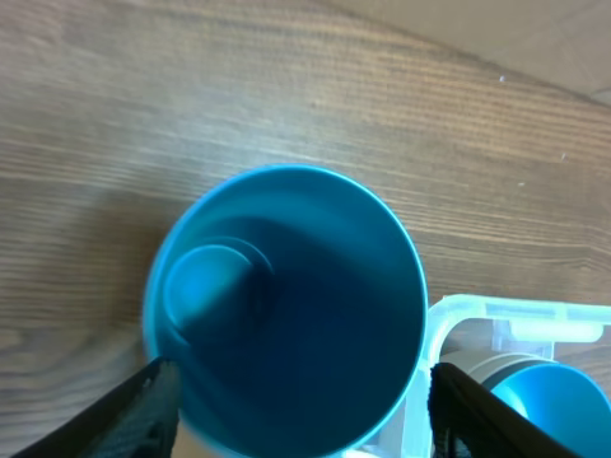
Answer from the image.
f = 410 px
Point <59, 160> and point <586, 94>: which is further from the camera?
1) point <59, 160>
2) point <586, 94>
2
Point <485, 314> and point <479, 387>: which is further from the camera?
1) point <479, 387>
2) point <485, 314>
2
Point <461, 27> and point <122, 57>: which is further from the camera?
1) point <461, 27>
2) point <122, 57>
1
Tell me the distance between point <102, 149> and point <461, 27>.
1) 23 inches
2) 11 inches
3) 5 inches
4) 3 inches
2
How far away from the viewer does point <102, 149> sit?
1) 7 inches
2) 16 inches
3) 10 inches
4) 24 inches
3
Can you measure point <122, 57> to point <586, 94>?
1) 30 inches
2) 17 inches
2
